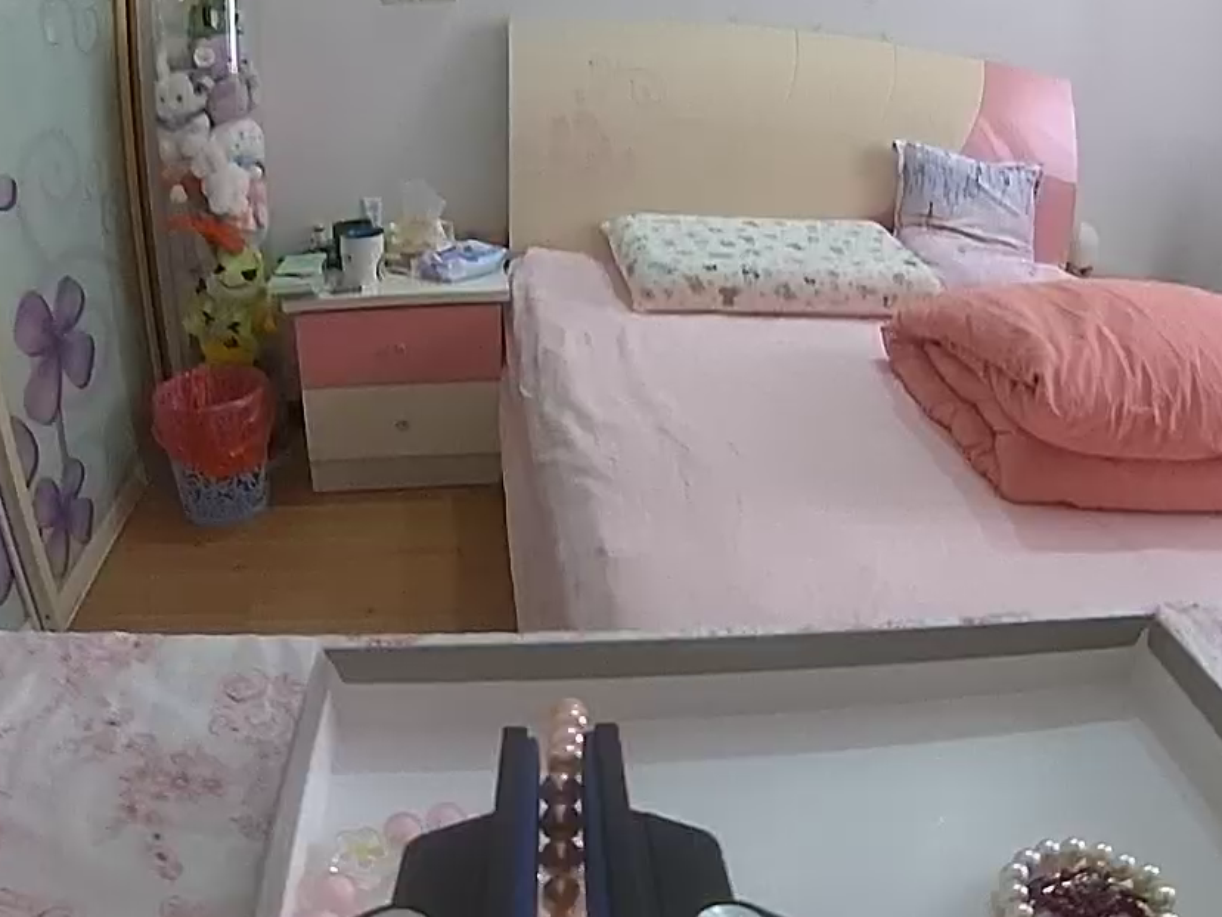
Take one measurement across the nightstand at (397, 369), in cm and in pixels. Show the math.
Physical size ≈ 45.9 cm
Edges: (393, 276), (403, 486)
Size in pixels = √((403 - 393)² + (486 - 276)²) = 210 px
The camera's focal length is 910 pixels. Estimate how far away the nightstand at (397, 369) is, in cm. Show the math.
Distance = focal length · physical size / size in pixels = 910 · 45.9 / 210 = 198.9 cm
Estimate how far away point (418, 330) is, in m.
1.81
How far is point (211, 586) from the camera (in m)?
1.67
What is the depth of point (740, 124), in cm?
192.2
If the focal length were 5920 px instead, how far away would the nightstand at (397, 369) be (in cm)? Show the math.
Distance = focal length · physical size / size in pixels = 5920 · 45.9 / 210 = 1293.9 cm
